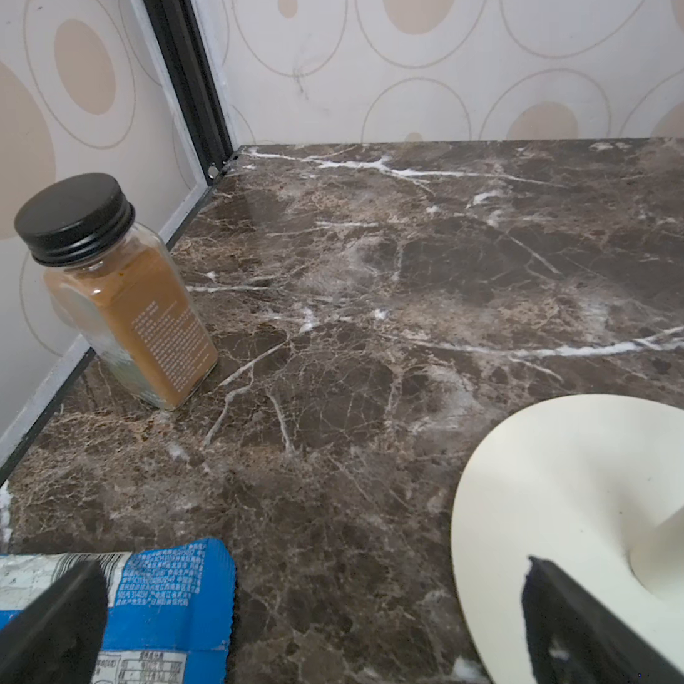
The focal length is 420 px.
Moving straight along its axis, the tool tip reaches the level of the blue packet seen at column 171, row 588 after 4.2 centimeters.
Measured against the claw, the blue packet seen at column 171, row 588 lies left.
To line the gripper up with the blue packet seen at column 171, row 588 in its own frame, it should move 5.5 centimeters to the left and 6.2 centimeters down.
